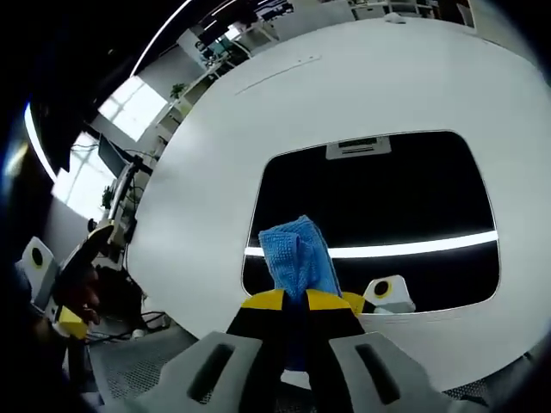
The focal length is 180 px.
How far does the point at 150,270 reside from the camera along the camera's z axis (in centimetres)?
28.6

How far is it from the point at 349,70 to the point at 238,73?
0.655m

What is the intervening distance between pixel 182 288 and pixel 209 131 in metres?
0.357

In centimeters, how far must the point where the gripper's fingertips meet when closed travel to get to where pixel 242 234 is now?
9.1

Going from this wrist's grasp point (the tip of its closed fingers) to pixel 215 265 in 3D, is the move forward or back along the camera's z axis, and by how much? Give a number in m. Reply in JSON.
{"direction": "forward", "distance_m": 0.065}

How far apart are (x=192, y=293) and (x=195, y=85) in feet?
14.197

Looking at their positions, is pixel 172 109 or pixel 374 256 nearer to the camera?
pixel 374 256

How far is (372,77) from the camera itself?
0.665ft

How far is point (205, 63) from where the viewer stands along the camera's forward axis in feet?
10.538

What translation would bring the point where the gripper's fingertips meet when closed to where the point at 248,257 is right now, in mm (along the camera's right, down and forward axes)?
(-48, -8, 44)

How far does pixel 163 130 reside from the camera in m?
3.663

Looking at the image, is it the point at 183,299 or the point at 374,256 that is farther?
the point at 183,299

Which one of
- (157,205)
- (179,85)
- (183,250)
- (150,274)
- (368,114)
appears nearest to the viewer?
(368,114)

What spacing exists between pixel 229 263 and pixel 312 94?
273mm

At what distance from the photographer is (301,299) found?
0.325 feet

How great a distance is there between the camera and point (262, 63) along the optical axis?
0.538m

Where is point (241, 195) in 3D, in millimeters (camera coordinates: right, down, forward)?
(-55, -17, 218)

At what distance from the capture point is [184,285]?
209 mm

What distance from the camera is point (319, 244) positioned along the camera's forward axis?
125 millimetres

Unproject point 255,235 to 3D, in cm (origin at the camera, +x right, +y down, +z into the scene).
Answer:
(-3.1, 2.6, 17.8)

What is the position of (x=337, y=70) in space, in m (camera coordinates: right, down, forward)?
(0.095, -0.262, 0.256)

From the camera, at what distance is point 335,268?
0.125 m

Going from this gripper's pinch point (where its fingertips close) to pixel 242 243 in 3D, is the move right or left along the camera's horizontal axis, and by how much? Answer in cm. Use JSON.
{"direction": "left", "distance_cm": 5.8}

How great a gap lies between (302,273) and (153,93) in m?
5.796

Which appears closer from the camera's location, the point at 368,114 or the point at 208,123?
the point at 368,114

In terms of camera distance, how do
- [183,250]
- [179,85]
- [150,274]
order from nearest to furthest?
[183,250]
[150,274]
[179,85]

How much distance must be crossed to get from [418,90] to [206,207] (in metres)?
0.347
